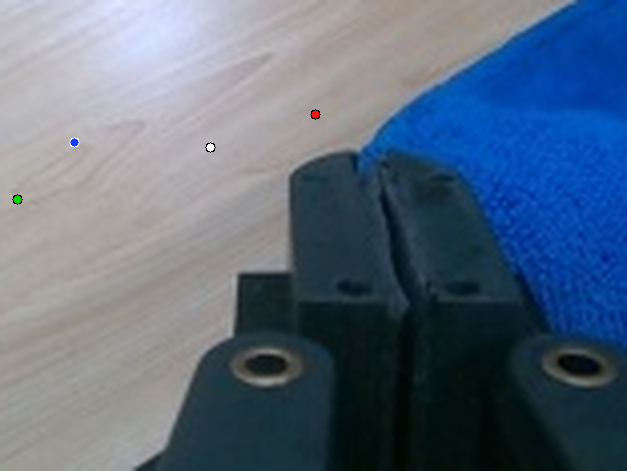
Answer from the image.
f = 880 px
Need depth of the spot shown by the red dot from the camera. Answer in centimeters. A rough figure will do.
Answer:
About 38 centimetres.
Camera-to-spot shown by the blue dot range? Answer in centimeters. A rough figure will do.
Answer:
About 35 centimetres.
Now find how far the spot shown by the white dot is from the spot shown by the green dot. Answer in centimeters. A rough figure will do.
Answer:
About 8 centimetres.
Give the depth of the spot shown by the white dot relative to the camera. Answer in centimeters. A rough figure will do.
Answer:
About 36 centimetres.
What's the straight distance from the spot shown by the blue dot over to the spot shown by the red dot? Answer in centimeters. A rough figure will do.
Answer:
About 10 centimetres.
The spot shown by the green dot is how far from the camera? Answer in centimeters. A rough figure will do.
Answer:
About 33 centimetres.
